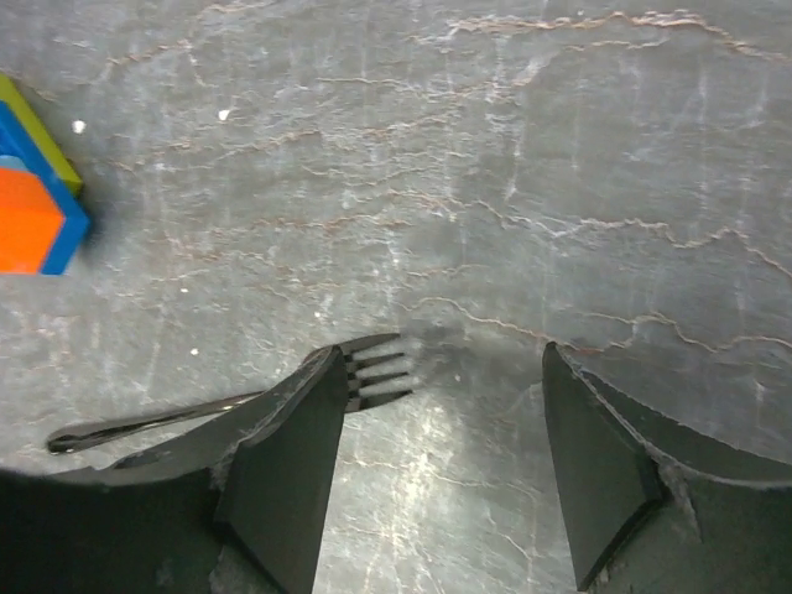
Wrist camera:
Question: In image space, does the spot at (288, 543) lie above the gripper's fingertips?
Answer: no

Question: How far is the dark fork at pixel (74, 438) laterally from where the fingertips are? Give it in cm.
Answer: 17.3 to the left

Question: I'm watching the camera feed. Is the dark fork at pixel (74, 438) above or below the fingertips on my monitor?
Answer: below

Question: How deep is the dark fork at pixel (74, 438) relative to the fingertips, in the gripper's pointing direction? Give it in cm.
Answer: 2.4

